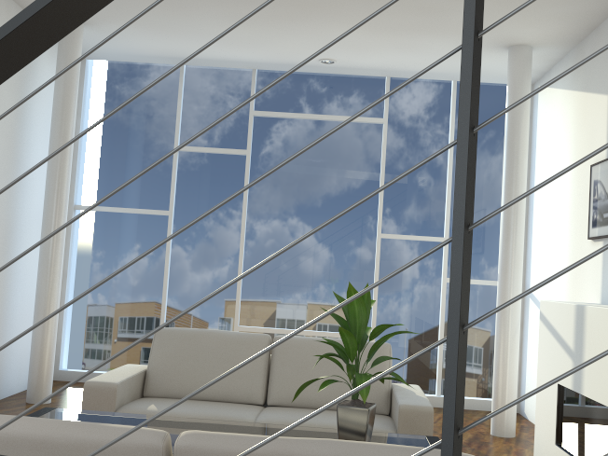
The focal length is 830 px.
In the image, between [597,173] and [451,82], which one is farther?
[451,82]

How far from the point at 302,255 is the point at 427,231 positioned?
943mm

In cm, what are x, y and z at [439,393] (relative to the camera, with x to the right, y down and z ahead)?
(98, 120, 603)

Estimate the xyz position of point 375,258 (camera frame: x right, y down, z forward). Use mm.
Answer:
(528, 227, 6125)

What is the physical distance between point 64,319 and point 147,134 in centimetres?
150

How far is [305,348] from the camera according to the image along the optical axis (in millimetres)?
4346

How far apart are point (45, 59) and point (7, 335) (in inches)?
71.9

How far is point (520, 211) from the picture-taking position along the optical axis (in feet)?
16.6

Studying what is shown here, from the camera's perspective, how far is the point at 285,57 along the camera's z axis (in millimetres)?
5789

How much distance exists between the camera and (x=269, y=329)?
6087 mm

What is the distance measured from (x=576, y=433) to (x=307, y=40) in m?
2.93

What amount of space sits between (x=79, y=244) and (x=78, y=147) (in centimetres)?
73

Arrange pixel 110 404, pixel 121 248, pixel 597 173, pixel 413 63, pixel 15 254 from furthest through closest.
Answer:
pixel 121 248, pixel 413 63, pixel 15 254, pixel 597 173, pixel 110 404

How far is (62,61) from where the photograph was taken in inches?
204

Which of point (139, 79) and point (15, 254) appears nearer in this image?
point (15, 254)

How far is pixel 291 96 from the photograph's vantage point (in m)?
6.21

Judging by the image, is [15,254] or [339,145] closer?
[15,254]

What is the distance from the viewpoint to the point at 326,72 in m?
6.14

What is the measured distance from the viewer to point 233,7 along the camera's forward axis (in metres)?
4.76

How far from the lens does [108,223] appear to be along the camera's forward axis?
20.3ft

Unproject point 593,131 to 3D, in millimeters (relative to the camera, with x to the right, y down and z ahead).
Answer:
(1630, -547, 4645)

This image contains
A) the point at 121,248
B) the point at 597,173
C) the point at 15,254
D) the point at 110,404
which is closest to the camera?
the point at 110,404

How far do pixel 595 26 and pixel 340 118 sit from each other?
6.75 ft
